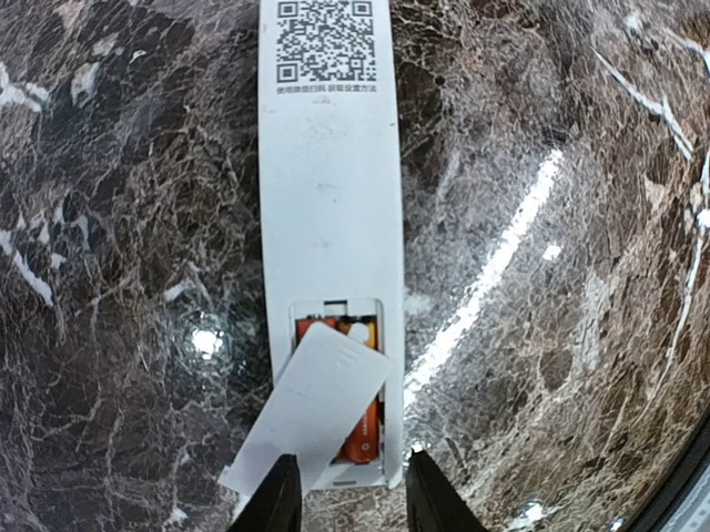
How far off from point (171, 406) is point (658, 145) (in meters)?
0.217

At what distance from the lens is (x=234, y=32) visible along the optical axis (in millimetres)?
103

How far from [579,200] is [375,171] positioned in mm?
81

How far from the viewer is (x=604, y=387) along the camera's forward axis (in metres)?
0.128

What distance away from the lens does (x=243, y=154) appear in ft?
0.357

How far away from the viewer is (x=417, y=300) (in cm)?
11.8

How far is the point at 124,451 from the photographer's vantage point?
0.384 feet

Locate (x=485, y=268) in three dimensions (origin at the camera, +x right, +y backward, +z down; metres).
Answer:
(0.045, -0.118, 0.000)

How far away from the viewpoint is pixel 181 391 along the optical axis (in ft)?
0.380

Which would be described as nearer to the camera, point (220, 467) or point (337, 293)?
point (337, 293)

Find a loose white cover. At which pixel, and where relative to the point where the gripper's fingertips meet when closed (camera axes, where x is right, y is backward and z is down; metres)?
(305, 411), offset (-0.013, -0.003, -0.016)

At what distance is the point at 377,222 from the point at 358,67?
0.132 ft

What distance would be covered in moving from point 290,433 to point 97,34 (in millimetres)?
149

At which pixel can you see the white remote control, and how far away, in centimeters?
[330, 200], 9.1 centimeters

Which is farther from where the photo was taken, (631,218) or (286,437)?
(631,218)

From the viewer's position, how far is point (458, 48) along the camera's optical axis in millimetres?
109

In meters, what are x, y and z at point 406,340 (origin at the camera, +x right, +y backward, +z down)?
(0.019, -0.119, 0.023)

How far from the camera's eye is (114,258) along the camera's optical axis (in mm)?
109
